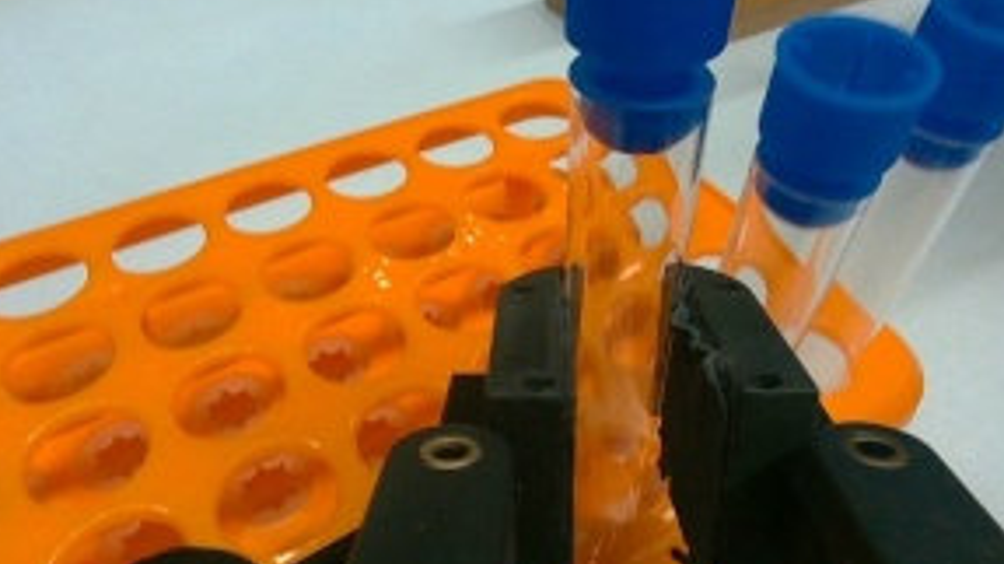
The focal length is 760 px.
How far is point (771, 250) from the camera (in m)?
0.081
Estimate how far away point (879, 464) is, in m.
0.070
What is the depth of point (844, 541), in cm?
6.4
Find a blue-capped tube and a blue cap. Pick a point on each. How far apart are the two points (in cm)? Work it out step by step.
Blue-capped tube: pixel (995, 26), depth ≈ 8.7 cm
Blue cap: pixel (858, 75), depth ≈ 7.8 cm
Offset in the image plane ≈ 2.1 cm
Depth offset = 8.7 − 7.8 = 0.9 cm
Straight-line distance = √(offset in the image plane² + depth offset²) = √(2.1² + 0.9²) = 2.3 cm
